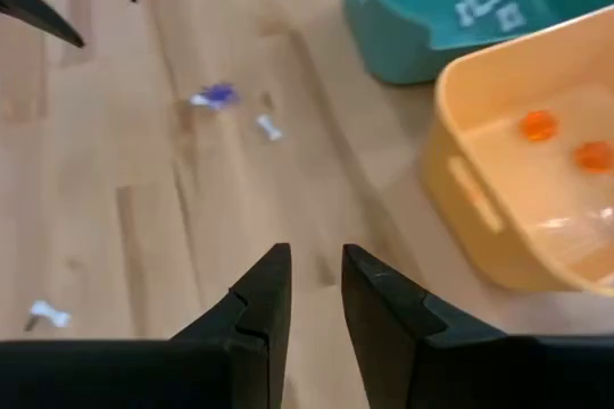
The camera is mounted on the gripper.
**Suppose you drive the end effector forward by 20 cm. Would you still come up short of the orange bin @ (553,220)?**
nope

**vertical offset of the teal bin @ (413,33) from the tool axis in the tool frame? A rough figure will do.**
In gripper coordinates, the vertical correction needed to align with the teal bin @ (413,33) is 7 cm up.

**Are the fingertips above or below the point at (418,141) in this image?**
In the image, the fingertips are below the point at (418,141).

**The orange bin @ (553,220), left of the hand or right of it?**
Right, no doubt.

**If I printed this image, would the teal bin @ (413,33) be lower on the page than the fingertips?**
Nope.

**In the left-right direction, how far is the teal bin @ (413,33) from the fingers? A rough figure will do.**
Looks like 7 cm to the right.

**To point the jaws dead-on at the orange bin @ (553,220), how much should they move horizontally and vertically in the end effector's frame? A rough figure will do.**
Go 17 cm to the right and 4 cm down.

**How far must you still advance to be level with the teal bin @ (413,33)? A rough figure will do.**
Close to 17 cm.

